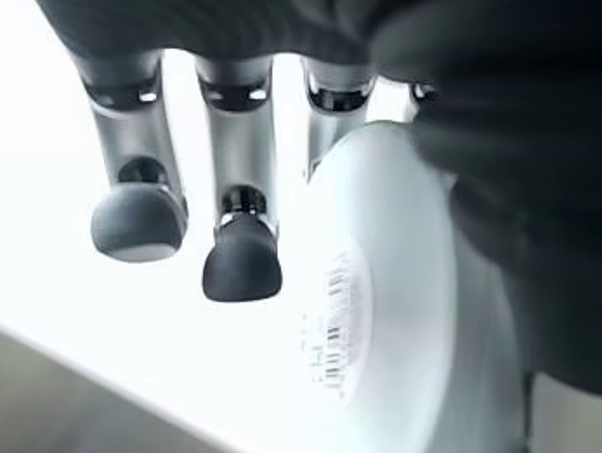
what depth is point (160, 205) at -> 12.1 cm
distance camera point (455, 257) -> 8.0 cm
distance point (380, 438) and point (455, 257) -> 3.5 cm
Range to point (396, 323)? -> 9.1 cm
